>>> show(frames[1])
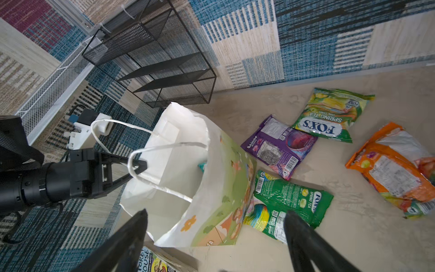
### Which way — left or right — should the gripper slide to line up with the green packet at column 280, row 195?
Right

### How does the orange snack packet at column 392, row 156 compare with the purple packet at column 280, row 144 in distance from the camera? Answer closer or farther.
Closer

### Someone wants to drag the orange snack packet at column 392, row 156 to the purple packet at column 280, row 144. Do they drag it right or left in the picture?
Left

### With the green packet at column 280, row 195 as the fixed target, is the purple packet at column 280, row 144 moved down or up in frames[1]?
Down

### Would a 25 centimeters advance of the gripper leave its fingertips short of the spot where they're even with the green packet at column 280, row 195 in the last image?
Nope

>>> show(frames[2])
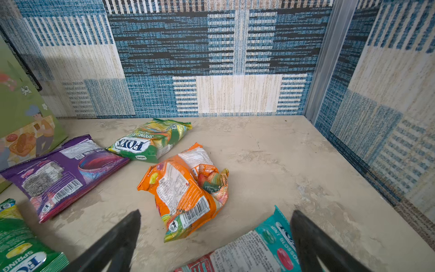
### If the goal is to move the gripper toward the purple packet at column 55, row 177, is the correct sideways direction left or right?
Left

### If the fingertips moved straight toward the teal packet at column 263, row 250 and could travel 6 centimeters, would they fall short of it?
Yep

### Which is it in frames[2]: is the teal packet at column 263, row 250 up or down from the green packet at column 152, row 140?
Down

